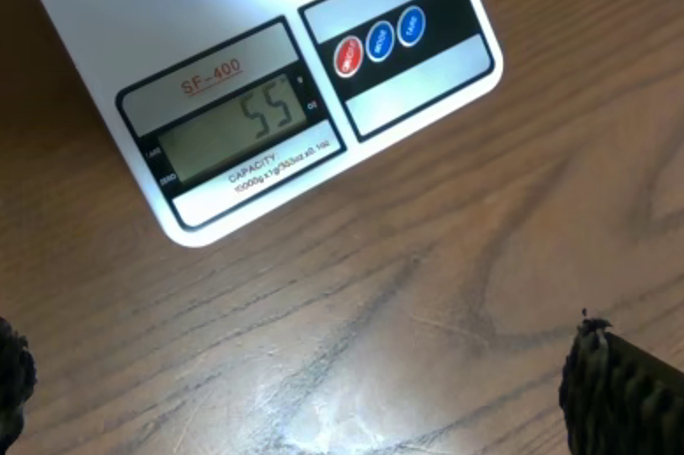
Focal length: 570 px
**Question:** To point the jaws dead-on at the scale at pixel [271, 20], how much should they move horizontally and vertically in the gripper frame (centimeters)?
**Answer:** 1.2 centimeters left, 2.7 centimeters up

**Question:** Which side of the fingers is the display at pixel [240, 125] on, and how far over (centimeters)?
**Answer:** 2.3 centimeters left

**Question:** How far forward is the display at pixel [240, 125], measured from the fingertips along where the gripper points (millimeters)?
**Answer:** 120 millimeters

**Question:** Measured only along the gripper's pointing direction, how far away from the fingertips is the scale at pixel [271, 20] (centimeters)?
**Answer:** 13.8 centimeters

